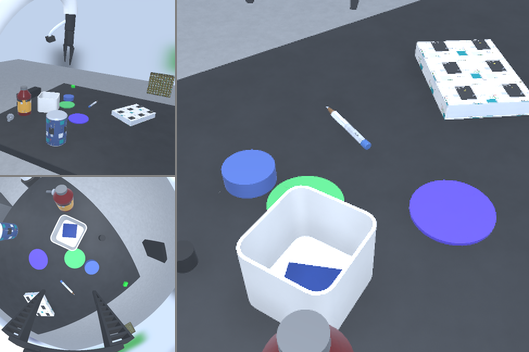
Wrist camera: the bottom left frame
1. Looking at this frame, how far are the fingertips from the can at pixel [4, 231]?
I'd put it at 31.1 cm.
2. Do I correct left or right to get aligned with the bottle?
Left for the bottle.
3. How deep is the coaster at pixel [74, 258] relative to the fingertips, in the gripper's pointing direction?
22.7 cm in the pointing direction.
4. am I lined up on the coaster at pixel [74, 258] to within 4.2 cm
yes
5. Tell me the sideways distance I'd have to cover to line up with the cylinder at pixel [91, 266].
Close to 7.5 cm to the right.
